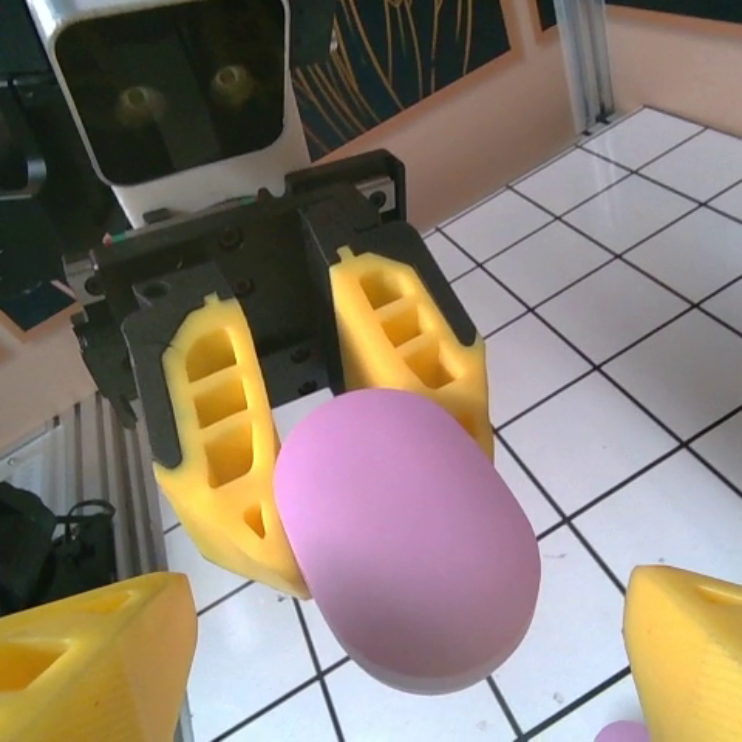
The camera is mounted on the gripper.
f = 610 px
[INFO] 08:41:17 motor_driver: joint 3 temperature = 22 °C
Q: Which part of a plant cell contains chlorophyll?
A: The chloroplasts
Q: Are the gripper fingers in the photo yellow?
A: Yes, they are yellow.
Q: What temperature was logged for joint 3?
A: The logged temperature for joint 3 was 22 °C.
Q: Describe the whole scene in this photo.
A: A robot gripper with yellow fingers holds a smooth, rounded pink-purple object above a white tiled surface with dark grid lines. Another pair of yellow fingertips shows at the bottom corners of the view. Behind the gripper are a dark screen with two eye-like glowing spots and a peach-coloured wall with dark decorated panels.
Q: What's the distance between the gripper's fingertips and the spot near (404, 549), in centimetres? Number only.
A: 1.1
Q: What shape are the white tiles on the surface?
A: Square
